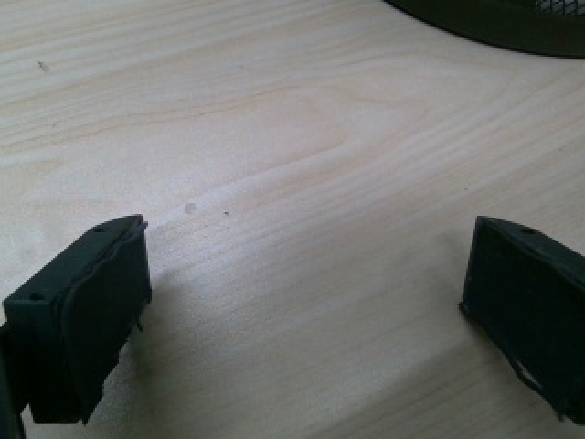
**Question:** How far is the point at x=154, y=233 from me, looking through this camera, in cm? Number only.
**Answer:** 11.2

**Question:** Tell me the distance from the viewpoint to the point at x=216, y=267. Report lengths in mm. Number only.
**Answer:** 108

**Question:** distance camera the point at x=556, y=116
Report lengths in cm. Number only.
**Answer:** 13.9

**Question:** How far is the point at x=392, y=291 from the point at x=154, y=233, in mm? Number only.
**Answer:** 68

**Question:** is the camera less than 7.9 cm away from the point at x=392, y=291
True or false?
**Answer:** false

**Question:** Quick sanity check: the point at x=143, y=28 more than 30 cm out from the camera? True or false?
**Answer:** false

